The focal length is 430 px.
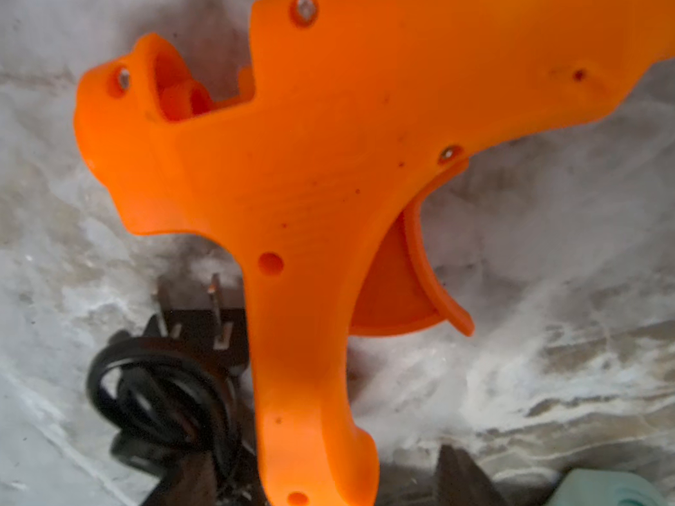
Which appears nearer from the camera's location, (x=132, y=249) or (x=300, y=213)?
(x=300, y=213)

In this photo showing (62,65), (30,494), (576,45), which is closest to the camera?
(576,45)

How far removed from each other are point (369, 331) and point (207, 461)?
4.3 cm

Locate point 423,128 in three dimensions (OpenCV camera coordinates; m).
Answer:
(0.013, -0.018, 0.067)

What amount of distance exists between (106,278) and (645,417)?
0.155 m

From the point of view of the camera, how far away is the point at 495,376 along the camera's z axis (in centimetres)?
12.4

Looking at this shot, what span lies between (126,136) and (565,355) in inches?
4.61

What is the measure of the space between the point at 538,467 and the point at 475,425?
29mm

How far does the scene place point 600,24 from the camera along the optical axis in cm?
6.0

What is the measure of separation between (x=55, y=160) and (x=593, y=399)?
5.95 inches

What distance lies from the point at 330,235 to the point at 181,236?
46 millimetres

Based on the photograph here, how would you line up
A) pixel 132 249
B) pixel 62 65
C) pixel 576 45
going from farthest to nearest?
pixel 132 249 → pixel 62 65 → pixel 576 45

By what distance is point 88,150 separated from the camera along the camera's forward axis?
72 millimetres

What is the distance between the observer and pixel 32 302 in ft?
0.370

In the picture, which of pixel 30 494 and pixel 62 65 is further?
pixel 30 494

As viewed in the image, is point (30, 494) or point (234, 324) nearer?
point (234, 324)

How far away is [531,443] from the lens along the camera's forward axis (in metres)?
0.138

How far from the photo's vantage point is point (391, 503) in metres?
0.153

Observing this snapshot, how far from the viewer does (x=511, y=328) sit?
4.56 inches

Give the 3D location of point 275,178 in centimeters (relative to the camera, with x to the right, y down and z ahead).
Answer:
(-1.0, -1.2, 7.0)

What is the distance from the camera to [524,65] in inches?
2.44

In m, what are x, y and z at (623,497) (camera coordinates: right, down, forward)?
(0.082, 0.065, 0.131)

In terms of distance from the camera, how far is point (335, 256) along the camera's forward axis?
7.6cm
